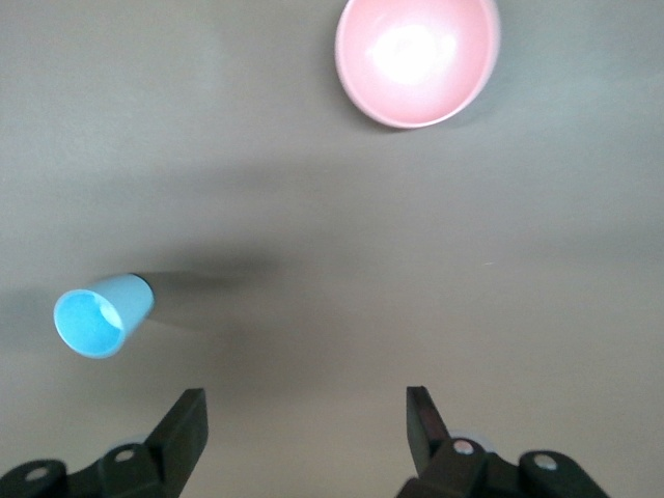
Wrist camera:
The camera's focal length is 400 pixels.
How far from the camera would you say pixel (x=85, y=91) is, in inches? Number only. 16.9
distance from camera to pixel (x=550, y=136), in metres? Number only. 0.395
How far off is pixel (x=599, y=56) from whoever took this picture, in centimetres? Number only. 37.1
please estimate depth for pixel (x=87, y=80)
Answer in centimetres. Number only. 42.6
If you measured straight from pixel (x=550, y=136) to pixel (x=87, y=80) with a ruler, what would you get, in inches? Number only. 19.1
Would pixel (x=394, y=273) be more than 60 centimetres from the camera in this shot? No
